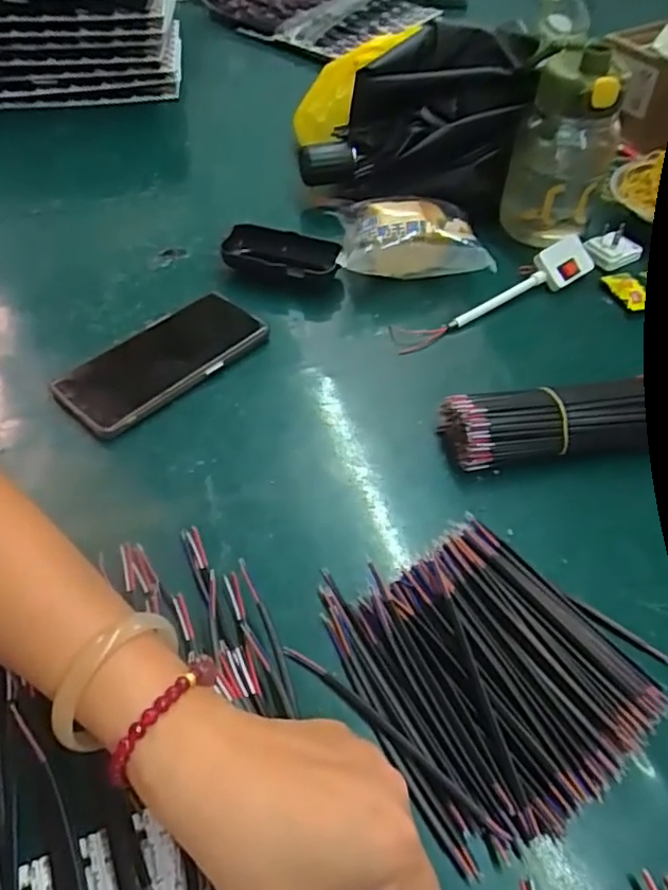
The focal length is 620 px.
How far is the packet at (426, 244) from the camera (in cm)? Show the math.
Edges: (336, 261), (495, 261)
True span parallel to the image plane ≈ 14.2 cm
Apparent span = 495 - 336 = 159 px
Depth = focal length × true span / apparent span = 620 × 14.2 / 159 = 55.4 cm
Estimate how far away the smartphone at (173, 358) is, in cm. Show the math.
Edges: (74, 417), (248, 312)
True span parallel to the image plane ≈ 16.1 cm
Apparent span = √((248 - 74)² + (417 - 312)²) = 203 px
Depth = focal length × true span / apparent span = 620 × 16.1 / 203 = 49.2 cm
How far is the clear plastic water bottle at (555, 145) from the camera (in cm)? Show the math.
Edges: (601, 42), (528, 246)
True span parallel to the image plane ≈ 19.5 cm
Apparent span = √((601 - 528)² + (246 - 42)²) = 217 px
Depth = focal length × true span / apparent span = 620 × 19.5 / 217 = 55.7 cm
